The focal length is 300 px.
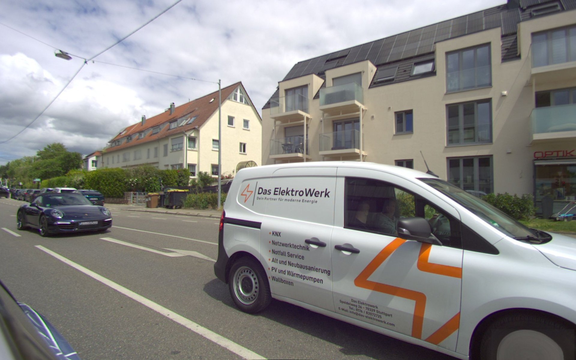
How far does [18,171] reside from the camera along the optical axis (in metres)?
59.3

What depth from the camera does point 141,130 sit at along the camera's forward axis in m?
45.7

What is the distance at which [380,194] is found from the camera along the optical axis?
2721mm

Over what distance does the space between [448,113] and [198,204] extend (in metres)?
15.8

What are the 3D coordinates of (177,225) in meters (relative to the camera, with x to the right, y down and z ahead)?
(-4.38, 1.86, 12.38)

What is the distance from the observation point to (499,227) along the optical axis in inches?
114

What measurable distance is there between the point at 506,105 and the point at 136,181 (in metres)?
26.6

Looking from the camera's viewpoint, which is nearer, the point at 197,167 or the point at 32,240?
the point at 32,240

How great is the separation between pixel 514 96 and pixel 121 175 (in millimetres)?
28773

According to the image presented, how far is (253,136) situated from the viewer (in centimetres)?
3788

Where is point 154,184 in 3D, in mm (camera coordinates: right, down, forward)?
(-11876, 487, 27625)

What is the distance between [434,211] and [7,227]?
47.0 feet

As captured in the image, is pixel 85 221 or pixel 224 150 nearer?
pixel 85 221

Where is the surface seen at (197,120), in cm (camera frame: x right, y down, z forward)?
(-983, -649, 3429)

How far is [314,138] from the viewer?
66.5 ft

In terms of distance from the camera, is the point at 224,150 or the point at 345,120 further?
the point at 224,150

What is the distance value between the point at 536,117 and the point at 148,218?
62.8 ft

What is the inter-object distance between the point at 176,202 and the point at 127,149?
3194 centimetres

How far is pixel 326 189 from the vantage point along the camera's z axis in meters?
3.21

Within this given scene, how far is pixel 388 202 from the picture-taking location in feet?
8.80

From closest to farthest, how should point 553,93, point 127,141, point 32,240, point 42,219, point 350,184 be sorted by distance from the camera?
point 350,184 < point 32,240 < point 42,219 < point 553,93 < point 127,141

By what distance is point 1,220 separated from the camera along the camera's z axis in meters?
13.9

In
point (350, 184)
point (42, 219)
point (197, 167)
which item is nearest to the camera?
point (350, 184)
